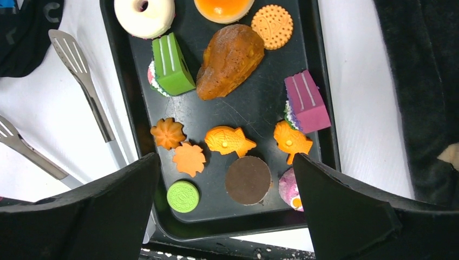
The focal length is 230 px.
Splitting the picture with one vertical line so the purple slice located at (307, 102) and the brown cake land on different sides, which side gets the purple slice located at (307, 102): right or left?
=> right
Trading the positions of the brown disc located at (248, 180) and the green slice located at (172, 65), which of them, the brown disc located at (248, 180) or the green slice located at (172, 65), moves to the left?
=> the brown disc
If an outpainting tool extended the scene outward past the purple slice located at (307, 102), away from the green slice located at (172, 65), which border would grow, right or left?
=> right
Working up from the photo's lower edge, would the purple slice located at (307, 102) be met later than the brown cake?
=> no
